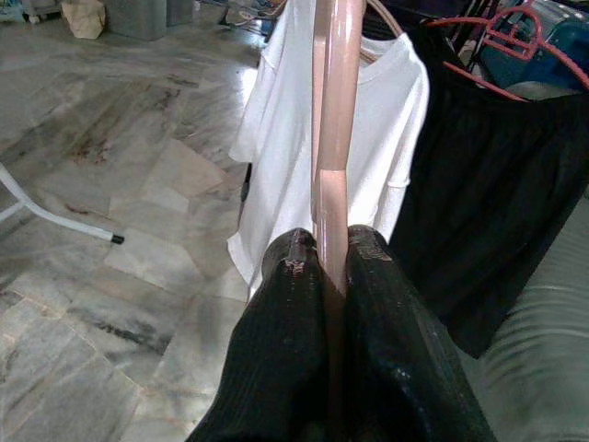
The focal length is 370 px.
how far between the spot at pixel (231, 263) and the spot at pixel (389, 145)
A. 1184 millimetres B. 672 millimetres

B.

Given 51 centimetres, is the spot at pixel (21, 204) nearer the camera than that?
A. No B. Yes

A.

